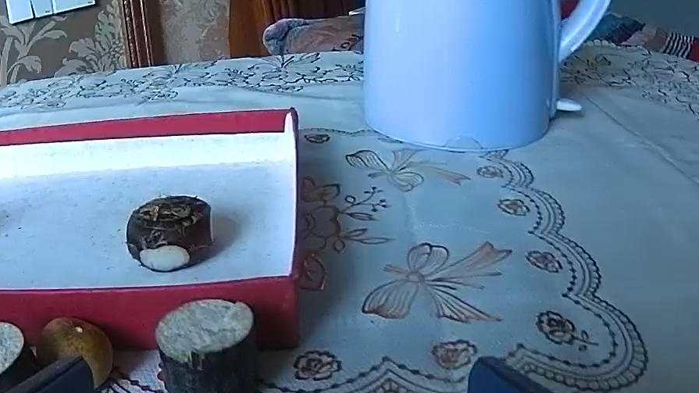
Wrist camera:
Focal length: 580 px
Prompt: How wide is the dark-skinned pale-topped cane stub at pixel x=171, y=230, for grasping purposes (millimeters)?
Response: 41 mm

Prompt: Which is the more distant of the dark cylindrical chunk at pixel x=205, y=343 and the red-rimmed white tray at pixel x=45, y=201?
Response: The red-rimmed white tray

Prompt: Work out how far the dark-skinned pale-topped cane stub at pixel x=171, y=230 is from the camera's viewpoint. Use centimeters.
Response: 26.6 cm

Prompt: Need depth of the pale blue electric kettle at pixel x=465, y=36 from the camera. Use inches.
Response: 14.5 in

